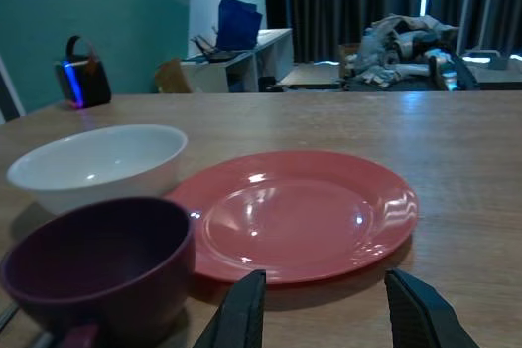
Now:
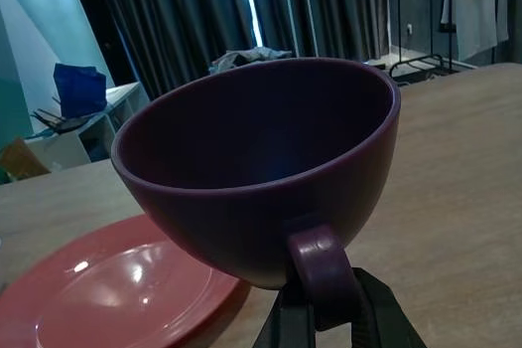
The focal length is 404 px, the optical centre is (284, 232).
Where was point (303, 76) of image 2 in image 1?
out of view
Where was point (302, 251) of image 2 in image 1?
moved
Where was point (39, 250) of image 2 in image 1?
[203, 158]
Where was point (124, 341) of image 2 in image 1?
[282, 259]
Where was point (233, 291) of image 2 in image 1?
[392, 247]
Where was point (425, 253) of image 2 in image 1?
out of view
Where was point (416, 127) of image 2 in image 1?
out of view
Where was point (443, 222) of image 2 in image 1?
out of view
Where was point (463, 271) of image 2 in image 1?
out of view
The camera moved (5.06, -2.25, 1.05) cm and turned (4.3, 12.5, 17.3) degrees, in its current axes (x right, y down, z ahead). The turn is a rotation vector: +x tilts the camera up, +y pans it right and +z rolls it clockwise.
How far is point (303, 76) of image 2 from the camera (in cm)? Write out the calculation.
In image 1: out of view, so can't triangulate
Depth by eye: about 15.0 cm
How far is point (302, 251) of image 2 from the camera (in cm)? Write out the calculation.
In image 1: it moved, so can't triangulate
Depth by eye: about 8.8 cm
